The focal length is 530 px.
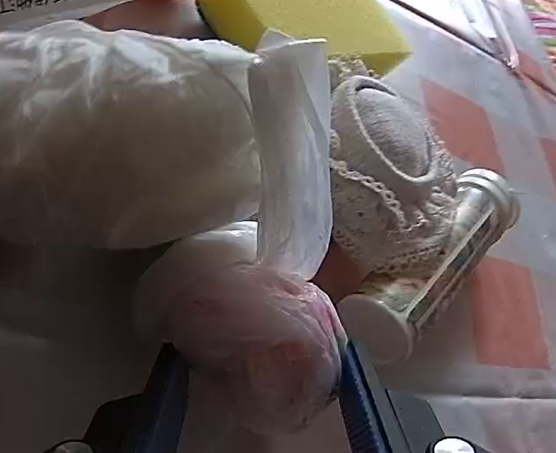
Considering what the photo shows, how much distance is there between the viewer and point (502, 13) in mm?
422

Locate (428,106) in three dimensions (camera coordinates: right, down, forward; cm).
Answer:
(8.2, -6.5, 27.1)

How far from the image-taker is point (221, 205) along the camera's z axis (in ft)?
0.35

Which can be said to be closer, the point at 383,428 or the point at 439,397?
the point at 383,428

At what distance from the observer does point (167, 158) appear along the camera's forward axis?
0.317 ft

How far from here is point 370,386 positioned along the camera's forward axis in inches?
3.81

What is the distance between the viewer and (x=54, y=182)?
9.2 centimetres

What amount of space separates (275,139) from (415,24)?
25.5 centimetres

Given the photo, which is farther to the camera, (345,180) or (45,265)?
(345,180)

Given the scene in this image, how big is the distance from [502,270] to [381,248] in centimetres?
10.7

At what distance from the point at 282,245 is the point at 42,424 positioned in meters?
0.08

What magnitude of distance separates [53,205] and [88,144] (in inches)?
0.54

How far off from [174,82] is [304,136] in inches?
1.11

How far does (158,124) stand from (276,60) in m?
0.03

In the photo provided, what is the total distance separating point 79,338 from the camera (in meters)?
0.13

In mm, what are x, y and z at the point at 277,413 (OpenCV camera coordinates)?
(0, 39, 106)

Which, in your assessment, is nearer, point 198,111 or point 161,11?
point 198,111

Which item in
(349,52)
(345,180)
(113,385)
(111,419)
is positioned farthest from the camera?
(349,52)

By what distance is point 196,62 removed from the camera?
9.9 centimetres

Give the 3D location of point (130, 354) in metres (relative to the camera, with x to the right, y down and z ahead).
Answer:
(-0.040, 0.035, 0.137)

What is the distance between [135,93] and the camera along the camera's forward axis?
93 millimetres

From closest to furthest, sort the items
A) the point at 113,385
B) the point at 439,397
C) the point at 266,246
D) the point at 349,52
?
the point at 266,246 < the point at 113,385 < the point at 439,397 < the point at 349,52

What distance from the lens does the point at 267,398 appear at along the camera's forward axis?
0.10 metres
